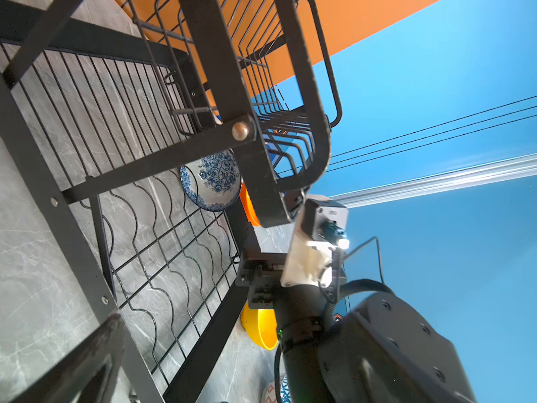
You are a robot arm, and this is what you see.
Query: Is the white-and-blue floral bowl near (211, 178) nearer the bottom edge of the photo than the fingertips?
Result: No.
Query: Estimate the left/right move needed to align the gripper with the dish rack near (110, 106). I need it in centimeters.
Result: Maybe 17 cm left.
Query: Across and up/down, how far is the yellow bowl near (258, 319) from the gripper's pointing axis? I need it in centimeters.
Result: The gripper should go 5 cm right and 31 cm down.
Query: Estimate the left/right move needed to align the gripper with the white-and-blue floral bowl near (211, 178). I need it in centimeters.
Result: Maybe 4 cm left.
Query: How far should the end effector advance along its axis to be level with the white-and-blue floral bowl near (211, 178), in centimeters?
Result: 34 cm in the pointing direction.
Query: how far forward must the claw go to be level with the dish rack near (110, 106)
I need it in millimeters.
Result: The dish rack near (110, 106): 279 mm.
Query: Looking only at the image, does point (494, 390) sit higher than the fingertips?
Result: No.
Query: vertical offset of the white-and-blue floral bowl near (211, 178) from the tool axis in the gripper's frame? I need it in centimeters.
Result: Move the gripper 7 cm down.
